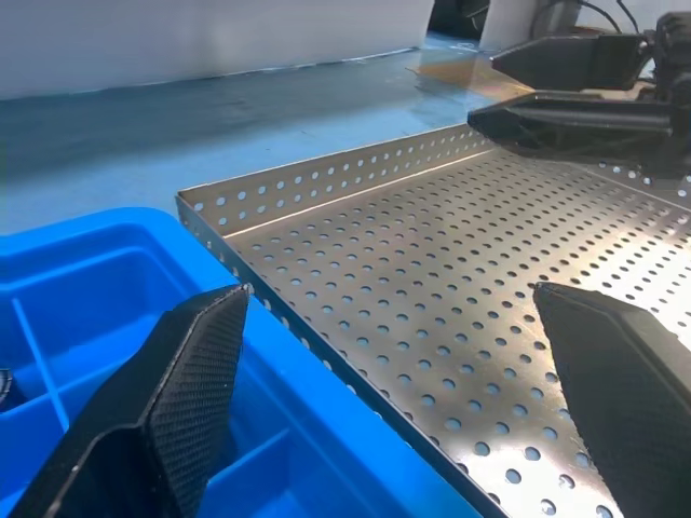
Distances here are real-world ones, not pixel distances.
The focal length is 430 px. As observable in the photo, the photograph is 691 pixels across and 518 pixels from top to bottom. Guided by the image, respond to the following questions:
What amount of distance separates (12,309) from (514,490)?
0.205 metres

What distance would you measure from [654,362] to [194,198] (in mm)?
243

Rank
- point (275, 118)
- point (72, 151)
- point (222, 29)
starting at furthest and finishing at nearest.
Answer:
point (222, 29) > point (275, 118) > point (72, 151)

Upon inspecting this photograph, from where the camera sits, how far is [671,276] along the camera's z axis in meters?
0.288

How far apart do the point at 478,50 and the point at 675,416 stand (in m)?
1.046

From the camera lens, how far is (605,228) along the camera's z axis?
0.339 meters

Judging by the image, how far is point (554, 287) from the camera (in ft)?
0.315

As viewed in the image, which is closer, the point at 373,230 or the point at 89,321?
the point at 89,321

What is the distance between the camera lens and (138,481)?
6.1 cm

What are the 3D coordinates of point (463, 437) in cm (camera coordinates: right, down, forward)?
(5.0, 7.5, 17.8)

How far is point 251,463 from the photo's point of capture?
0.123 m

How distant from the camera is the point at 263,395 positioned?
133mm

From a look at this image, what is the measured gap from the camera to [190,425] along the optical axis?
71 mm

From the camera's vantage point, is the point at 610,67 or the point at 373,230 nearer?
the point at 610,67

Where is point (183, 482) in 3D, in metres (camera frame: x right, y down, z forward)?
(-0.026, 0.036, 0.067)

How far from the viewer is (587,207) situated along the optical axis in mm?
368

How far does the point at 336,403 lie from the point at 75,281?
0.126 metres

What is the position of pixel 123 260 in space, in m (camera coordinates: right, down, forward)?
(-0.095, 0.000, 0.182)

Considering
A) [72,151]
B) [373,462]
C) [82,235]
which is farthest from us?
[72,151]

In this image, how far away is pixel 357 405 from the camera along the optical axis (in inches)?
4.64

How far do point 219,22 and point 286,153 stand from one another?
0.266 m

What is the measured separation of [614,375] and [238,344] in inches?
2.99
